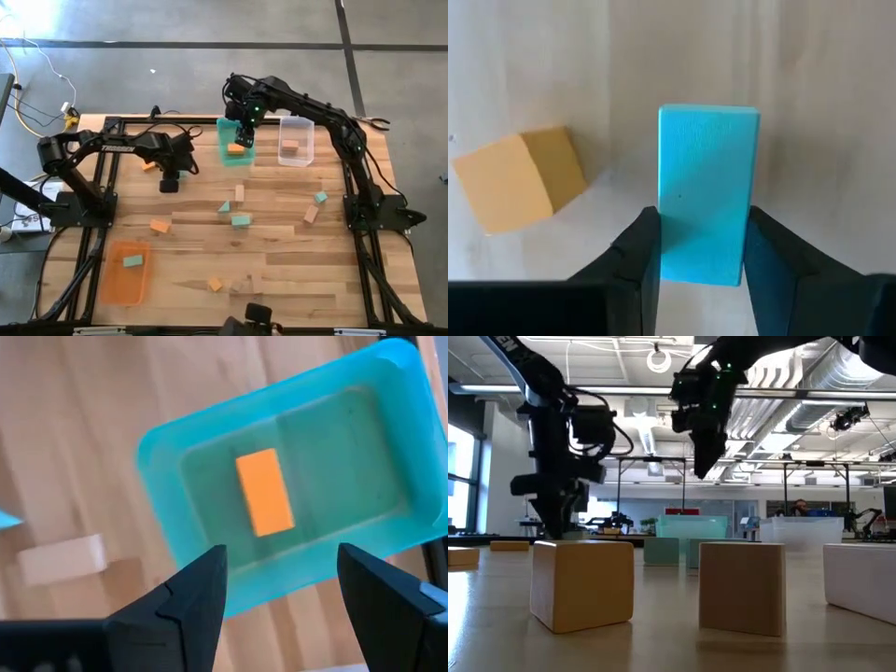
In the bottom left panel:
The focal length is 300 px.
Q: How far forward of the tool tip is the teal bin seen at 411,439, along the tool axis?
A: Around 12.6 cm to go.
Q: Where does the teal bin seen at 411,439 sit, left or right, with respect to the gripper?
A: From what I can see, right.
